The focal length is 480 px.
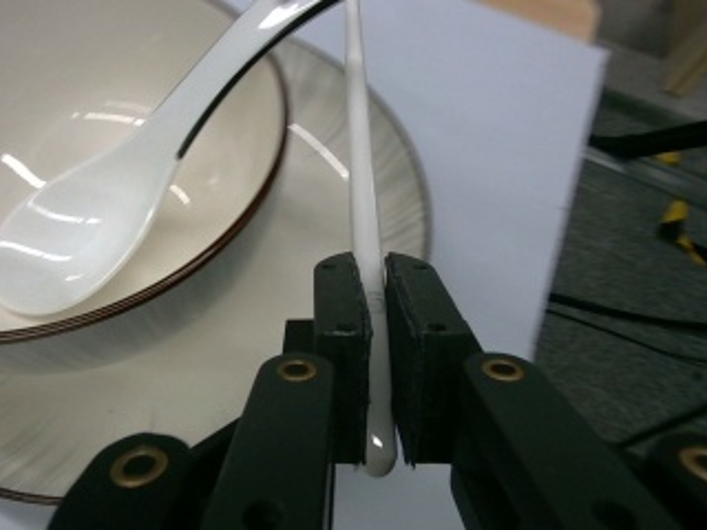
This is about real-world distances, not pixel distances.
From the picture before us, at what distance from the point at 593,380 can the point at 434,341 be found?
881 millimetres

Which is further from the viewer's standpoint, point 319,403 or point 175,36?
point 175,36

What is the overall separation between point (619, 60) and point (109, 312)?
1484mm

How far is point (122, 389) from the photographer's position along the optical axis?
14.0cm

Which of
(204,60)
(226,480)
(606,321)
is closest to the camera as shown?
(226,480)

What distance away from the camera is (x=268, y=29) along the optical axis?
11.8cm

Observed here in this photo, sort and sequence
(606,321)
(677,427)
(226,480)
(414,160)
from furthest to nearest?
1. (606,321)
2. (677,427)
3. (414,160)
4. (226,480)

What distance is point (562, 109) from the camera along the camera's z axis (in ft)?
0.781

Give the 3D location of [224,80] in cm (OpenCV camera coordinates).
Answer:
(-3.3, -4.7, 12.0)

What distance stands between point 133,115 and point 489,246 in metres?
0.137

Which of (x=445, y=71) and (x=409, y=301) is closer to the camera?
(x=409, y=301)

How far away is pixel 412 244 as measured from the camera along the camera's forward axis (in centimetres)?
15.4

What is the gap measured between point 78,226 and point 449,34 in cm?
20.9

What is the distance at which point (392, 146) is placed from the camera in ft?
0.570

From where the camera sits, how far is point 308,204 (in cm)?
17.9

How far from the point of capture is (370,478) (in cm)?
14.3

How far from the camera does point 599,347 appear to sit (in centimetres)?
87.4

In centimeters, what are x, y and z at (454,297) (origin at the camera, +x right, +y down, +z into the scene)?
(3.7, 1.2, 17.9)

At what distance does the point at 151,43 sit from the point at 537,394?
138mm

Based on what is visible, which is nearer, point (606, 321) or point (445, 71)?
point (445, 71)

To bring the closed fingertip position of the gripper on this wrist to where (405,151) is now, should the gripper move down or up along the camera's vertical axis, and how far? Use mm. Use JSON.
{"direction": "up", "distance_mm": 49}

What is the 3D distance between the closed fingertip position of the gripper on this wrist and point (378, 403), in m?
0.029

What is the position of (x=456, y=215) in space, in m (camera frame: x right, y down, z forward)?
(0.042, -0.020, 0.198)

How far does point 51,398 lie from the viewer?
131 mm

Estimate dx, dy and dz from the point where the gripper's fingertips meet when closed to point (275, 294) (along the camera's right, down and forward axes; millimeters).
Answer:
(-30, 2, 51)

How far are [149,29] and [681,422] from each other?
3.199 feet

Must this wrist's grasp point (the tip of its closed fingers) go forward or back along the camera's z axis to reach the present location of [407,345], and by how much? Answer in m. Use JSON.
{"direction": "back", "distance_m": 0.031}
